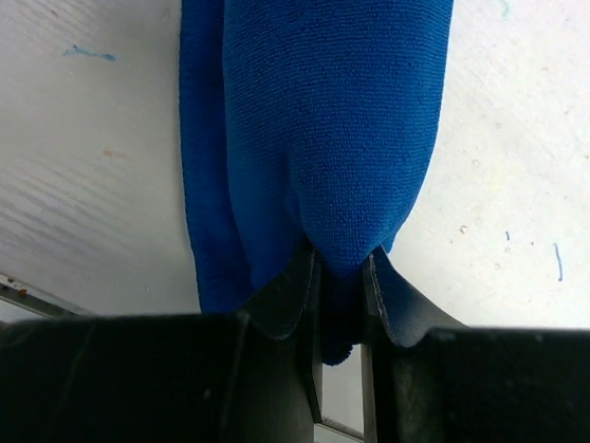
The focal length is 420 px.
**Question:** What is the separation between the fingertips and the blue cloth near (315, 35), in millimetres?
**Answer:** 72

